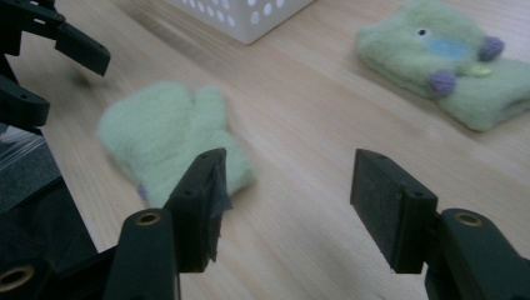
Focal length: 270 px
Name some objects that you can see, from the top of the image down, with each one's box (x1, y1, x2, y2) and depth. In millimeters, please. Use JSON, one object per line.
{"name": "green fuzzy glove", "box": [356, 0, 530, 131], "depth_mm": 179}
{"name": "green fuzzy glove", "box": [98, 81, 252, 208], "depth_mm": 164}

